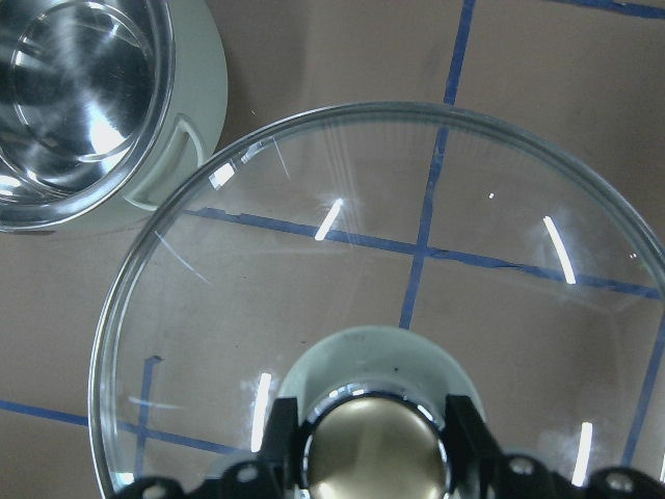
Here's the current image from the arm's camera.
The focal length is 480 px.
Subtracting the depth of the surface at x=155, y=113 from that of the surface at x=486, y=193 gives 4.0 inches.
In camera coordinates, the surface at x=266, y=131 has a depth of 8.0 inches.
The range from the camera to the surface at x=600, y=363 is 17.8 inches.
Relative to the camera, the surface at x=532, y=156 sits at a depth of 7.9 inches.
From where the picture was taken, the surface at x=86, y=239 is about 18.7 inches away.
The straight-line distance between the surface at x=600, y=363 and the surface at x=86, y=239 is 19.9 inches.
